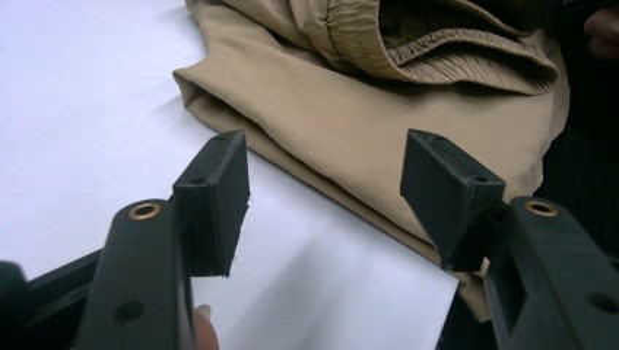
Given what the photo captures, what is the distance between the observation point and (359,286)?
0.426ft

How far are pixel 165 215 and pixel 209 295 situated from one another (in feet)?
0.202

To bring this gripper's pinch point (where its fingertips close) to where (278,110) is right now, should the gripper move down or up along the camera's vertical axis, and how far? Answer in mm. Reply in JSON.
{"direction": "up", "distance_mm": 30}

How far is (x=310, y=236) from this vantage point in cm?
14.1

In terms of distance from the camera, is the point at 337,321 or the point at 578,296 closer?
the point at 578,296

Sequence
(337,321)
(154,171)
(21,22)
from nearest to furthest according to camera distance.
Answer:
1. (337,321)
2. (154,171)
3. (21,22)

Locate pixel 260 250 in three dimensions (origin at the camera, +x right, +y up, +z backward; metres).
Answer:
(-0.021, -0.032, -0.134)

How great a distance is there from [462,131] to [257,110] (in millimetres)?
124

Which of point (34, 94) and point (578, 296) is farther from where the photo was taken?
point (34, 94)

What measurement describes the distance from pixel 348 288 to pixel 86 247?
10.5 centimetres

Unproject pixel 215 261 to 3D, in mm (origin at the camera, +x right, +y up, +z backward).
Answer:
(-23, -21, -77)

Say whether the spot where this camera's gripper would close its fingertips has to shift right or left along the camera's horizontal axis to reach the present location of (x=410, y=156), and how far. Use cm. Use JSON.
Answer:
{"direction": "right", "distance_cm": 2.8}

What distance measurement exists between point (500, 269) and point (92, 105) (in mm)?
204

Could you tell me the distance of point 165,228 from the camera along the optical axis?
0.216 ft

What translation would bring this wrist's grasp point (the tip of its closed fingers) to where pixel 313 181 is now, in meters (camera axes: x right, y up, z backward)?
(-0.003, -0.008, -0.049)

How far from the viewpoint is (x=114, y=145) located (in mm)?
160

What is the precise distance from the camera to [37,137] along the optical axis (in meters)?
0.156

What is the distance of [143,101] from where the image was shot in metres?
0.184

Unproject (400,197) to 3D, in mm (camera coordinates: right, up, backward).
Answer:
(42, -10, -146)

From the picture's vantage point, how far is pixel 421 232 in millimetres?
139

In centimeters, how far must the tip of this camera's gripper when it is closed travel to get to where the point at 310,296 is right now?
5.5

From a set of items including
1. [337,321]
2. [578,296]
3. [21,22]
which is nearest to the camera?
[578,296]

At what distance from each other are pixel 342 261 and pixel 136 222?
89mm

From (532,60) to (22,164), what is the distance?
1.097 ft

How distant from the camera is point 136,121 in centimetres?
17.2

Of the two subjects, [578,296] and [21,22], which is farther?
[21,22]

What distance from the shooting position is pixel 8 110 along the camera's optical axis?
0.542 feet
